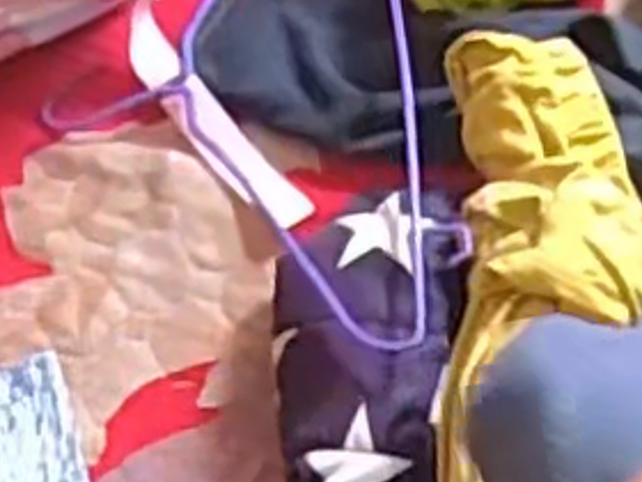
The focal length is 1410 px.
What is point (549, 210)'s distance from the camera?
0.723 metres

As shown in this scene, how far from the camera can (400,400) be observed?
71.8 cm

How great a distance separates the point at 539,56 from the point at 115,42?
0.269 metres

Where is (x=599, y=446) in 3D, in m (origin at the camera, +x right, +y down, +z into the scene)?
(0.091, 0.067, 0.455)

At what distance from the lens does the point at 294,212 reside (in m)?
0.818

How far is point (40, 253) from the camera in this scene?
0.851 metres

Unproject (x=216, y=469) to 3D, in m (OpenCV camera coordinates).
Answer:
(-0.054, 0.121, 0.778)

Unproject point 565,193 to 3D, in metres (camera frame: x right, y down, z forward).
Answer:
(0.127, -0.024, 0.721)

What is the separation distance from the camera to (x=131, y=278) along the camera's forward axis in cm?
82.9

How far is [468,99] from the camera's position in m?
0.785

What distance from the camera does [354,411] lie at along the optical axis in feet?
2.367

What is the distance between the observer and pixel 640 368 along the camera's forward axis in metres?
0.508

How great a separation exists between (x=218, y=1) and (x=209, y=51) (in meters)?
0.035

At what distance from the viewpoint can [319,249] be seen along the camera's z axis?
2.566 feet
